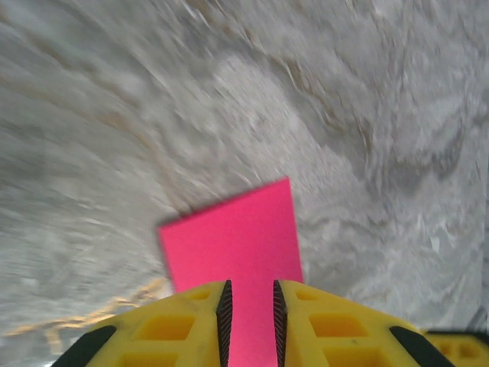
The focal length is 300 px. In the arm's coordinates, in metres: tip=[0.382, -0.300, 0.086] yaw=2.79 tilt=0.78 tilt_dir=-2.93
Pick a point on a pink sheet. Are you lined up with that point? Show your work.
Pink sheet: at (241, 241)
Going straight down, the gripper lands at: (160, 249)
Gap right in the picture ≈ 0.051 m
Gap up in the picture ≈ -0.005 m, after correcting for the viewing angle (in raw pixels, the point is above the landing spot)
Picture right, in the arm's axes = (cos(yaw), sin(yaw)) = (cos(2.79), sin(2.79)) = (-0.939, 0.344)
Picture up, in the arm's axes = (-sin(yaw), cos(yaw)) = (-0.344, -0.939)
Move = gap right · picture right + gap up · picture up = 0.051 · (-0.939, 0.344) + (-0.005) · (-0.344, -0.939) = (-0.046, 0.022) m
New position = tip + move = (0.382, -0.300) + (-0.046, 0.022) = (0.336, -0.278) m
Distance to move = √((-0.046)² + 0.022²) = 0.051 m
Lined up (within 0.02 m)? 0.051 ≥ 0.02, so no
